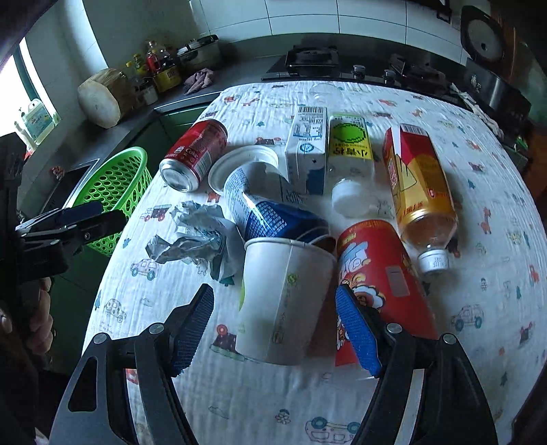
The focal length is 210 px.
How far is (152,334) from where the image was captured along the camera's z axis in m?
0.066

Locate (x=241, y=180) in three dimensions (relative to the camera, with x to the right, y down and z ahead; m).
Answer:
(-0.028, -0.046, 0.181)

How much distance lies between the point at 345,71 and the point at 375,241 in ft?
2.342

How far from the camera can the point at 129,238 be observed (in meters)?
0.262

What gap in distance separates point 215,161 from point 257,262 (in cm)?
20.6

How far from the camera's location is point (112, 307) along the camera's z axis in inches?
8.12

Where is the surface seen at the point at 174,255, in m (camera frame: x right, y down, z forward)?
(-0.081, 0.018, 0.160)

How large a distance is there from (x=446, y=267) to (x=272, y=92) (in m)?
0.509

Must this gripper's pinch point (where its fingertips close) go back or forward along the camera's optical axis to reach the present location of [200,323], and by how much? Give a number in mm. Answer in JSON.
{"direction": "back", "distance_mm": 37}

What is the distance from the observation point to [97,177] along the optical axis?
404 mm

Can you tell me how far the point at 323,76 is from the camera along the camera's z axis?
499 millimetres

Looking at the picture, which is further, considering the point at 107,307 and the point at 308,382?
the point at 107,307

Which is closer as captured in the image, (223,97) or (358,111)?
(358,111)

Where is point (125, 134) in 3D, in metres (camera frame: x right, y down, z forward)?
(-0.530, -0.355, 0.556)

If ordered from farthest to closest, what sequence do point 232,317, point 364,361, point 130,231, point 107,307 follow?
1. point 130,231
2. point 107,307
3. point 232,317
4. point 364,361

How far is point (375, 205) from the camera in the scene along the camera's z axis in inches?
8.73

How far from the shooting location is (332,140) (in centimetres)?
22.5

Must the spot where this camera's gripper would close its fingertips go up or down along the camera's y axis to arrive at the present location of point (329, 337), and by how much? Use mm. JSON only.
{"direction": "down", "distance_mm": 54}

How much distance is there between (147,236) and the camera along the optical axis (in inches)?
10.13

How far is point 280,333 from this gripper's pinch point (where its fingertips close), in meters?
0.029

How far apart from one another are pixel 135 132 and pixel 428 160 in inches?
32.77

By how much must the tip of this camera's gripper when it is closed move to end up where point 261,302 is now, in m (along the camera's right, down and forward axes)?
(-0.009, 0.009, 0.003)

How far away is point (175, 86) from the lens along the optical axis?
732 mm

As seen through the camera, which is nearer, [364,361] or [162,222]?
[364,361]

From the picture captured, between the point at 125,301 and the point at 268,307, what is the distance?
0.664ft

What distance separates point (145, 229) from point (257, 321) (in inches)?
9.01

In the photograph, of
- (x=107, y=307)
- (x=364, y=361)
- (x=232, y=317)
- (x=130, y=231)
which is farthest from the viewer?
(x=130, y=231)
